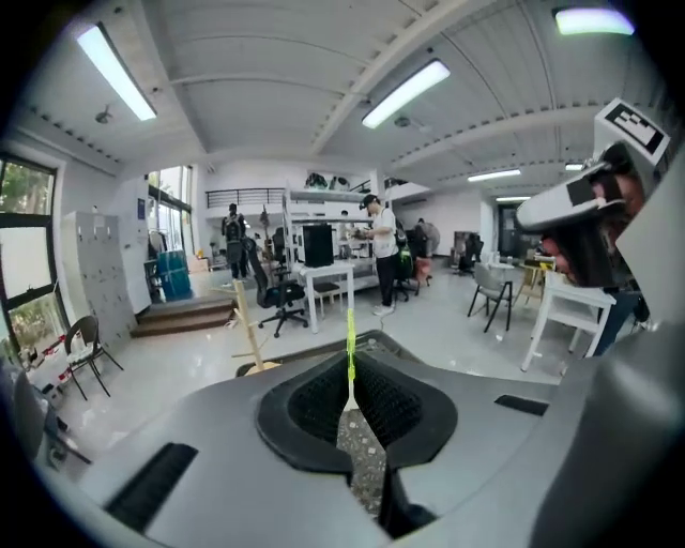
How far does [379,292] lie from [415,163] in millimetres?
2964

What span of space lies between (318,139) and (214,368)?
3.498 m

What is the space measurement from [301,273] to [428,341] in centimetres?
162.7

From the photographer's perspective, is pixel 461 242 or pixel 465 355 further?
pixel 461 242

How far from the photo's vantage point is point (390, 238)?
215.0 centimetres

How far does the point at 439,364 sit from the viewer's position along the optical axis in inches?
50.21

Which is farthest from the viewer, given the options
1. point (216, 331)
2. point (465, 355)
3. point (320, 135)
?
point (320, 135)

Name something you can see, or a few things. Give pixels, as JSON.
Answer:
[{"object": "stick", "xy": [350, 346]}]

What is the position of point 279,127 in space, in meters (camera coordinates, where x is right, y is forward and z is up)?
(-1.018, 1.895, 2.257)

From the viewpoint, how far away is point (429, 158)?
295.8 centimetres

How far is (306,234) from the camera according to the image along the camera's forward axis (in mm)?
1750

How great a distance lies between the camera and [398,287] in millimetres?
3034

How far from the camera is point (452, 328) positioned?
180.2 centimetres

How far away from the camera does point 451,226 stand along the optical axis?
5088 mm

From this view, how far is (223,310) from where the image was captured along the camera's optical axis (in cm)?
218.8

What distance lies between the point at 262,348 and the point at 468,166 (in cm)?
548.4

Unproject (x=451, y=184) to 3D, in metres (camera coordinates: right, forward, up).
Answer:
(3.162, 3.998, 2.675)

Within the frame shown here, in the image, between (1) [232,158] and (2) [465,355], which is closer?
(2) [465,355]
